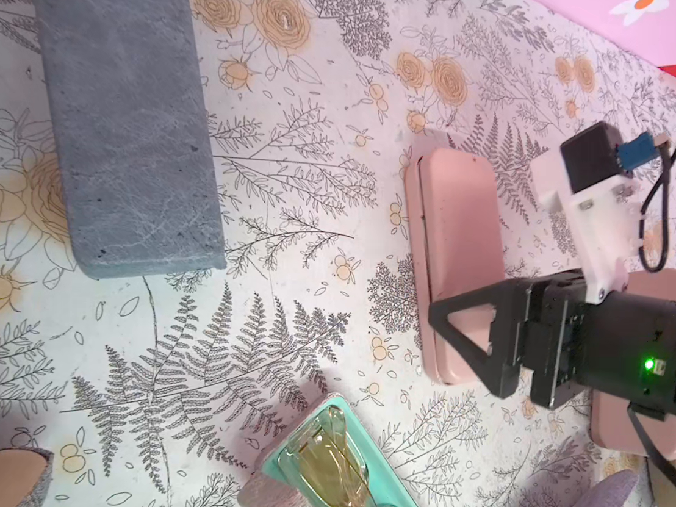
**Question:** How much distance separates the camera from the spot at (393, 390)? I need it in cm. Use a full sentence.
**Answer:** Measured from the camera, the spot at (393, 390) is 28.9 centimetres away.

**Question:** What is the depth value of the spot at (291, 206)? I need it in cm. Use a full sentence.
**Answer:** The spot at (291, 206) has a depth from the camera of 28.2 centimetres.

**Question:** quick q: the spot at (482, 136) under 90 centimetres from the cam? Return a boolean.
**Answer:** True

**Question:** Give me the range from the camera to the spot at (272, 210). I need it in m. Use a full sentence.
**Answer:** The spot at (272, 210) is at a depth of 0.277 metres.

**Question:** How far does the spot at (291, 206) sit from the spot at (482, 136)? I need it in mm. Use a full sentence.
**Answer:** The spot at (482, 136) and the spot at (291, 206) are 197 millimetres apart.

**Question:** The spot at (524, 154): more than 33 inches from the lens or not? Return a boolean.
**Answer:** False

